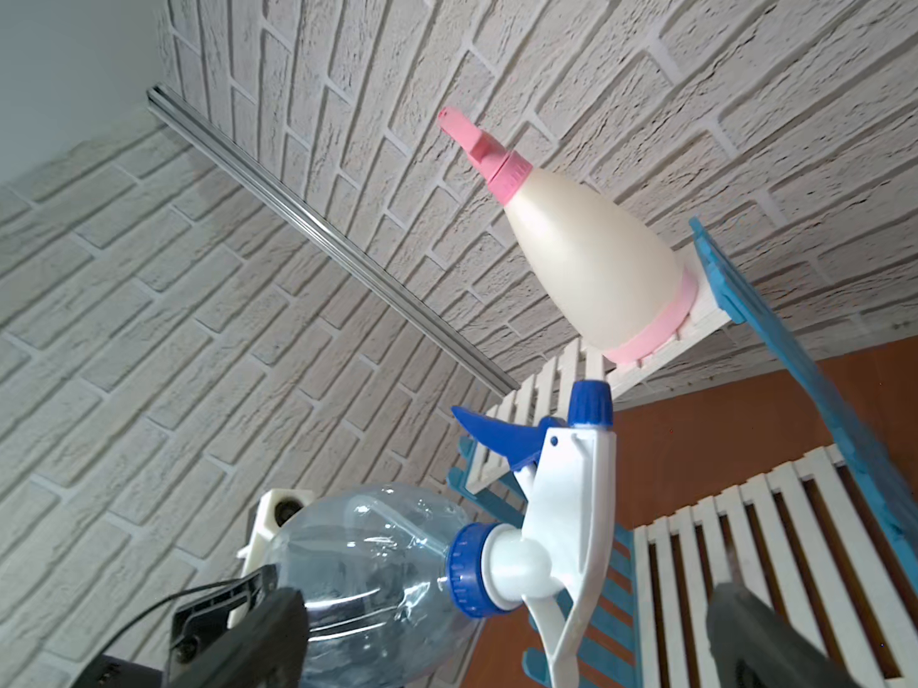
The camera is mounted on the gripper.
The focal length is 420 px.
**A crop window starts centred on the image; to move it farther from the cream-white bottle at (x=618, y=283), should it slide right or left?
A: left
B: right**
A

**From the camera's view, is it false that the cream-white bottle at (x=618, y=283) is to the right of the gripper?
A: no
B: yes**
A

